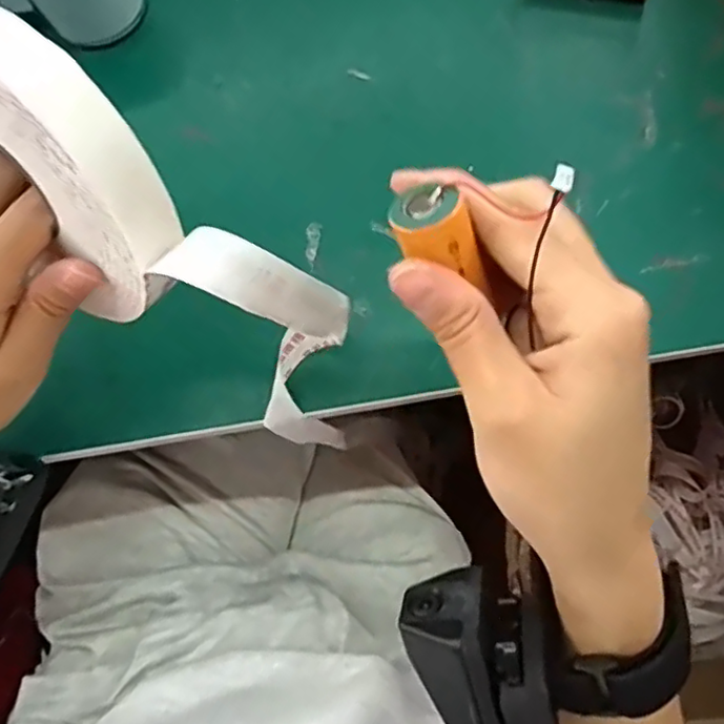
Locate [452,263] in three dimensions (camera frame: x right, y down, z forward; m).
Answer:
(0.026, -0.028, 0.185)

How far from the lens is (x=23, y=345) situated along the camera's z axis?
0.805ft

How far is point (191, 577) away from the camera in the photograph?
1.446ft

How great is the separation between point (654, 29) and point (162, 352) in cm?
32.2

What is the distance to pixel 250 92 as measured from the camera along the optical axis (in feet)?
1.213

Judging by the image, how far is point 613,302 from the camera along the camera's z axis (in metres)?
0.167

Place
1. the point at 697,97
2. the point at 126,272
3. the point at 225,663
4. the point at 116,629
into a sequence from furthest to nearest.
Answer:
the point at 116,629
the point at 225,663
the point at 697,97
the point at 126,272

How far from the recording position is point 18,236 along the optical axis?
230 millimetres

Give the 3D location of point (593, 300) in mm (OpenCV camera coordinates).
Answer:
(61, -16, 168)

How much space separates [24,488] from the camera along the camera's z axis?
0.302 m

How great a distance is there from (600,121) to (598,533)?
251mm

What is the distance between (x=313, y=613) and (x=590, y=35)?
0.383m

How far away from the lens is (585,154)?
0.343 m

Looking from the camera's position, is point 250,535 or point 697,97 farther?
point 250,535

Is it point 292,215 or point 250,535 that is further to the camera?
point 250,535

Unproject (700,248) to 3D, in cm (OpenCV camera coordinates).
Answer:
(17.5, -5.9, 32.6)

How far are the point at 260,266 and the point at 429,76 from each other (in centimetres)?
20.1

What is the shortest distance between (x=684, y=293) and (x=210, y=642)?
0.332 m

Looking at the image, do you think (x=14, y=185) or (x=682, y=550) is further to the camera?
(x=682, y=550)

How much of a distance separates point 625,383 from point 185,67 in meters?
0.316

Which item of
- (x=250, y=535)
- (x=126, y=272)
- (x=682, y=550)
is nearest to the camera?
(x=126, y=272)

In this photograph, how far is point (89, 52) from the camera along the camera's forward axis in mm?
366

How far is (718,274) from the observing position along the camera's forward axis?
0.321 meters
